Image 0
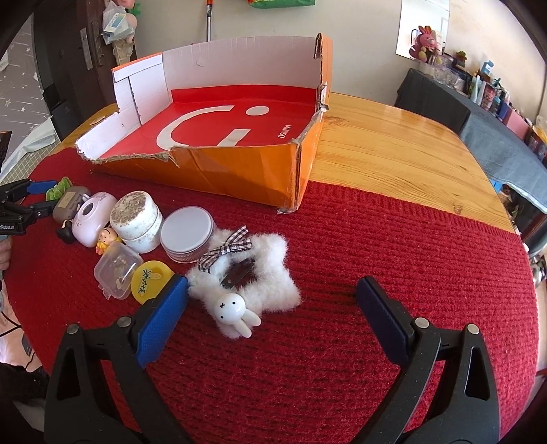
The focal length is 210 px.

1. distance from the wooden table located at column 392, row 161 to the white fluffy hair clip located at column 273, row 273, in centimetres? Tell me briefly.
roughly 16.7 cm
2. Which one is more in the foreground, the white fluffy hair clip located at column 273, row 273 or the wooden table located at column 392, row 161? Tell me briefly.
The white fluffy hair clip is nearer the lens.
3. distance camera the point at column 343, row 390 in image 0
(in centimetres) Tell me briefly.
The point at column 343, row 390 in image 0 sits about 6.9 cm away.
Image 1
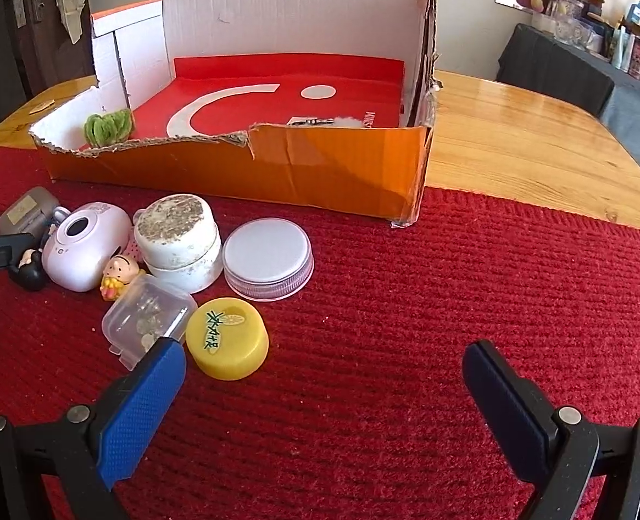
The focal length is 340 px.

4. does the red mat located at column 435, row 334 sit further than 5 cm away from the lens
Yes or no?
Yes
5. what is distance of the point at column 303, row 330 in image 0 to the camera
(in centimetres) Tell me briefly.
9.0 cm, roughly.
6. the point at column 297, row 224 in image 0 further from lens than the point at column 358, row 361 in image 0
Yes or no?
Yes
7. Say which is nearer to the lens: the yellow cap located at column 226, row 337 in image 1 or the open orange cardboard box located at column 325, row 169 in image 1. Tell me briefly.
The yellow cap, I think.
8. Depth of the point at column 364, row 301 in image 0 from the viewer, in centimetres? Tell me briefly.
The camera is 9.1 cm from the point at column 364, row 301 in image 0.
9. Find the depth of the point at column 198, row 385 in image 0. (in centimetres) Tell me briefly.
Its depth is about 7.1 cm.
